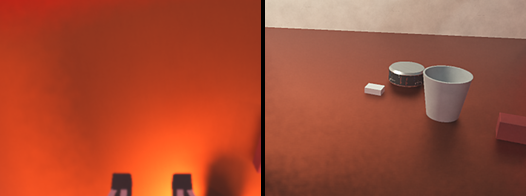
As far as I can tell, the spot at pixel [196, 138] is 30.8 centimeters from the camera.
The spot at pixel [70, 10] and the spot at pixel [224, 16] differ in depth, and the closer of them is the spot at pixel [224, 16].
A string stretched from the spot at pixel [152, 154] to the spot at pixel [164, 23] would measure 18.0 centimeters.
Along the camera's viewing axis, the spot at pixel [166, 117] is 31.3 centimeters out.
The camera is separated from the spot at pixel [164, 23] by 29.1 centimeters.
